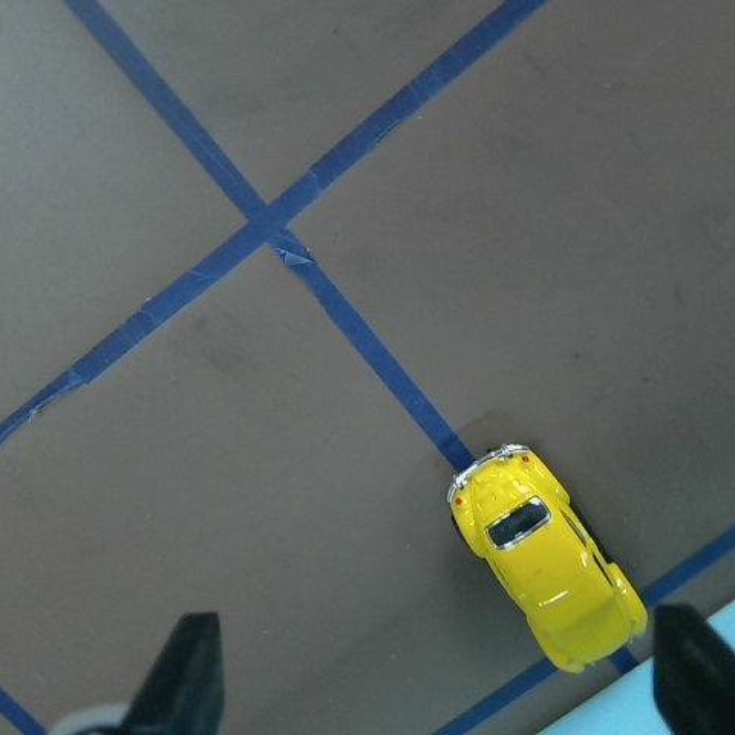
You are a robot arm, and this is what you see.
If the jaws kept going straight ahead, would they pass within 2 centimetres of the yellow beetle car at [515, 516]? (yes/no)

No

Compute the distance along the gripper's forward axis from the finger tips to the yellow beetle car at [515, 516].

Approx. 12.3 centimetres.

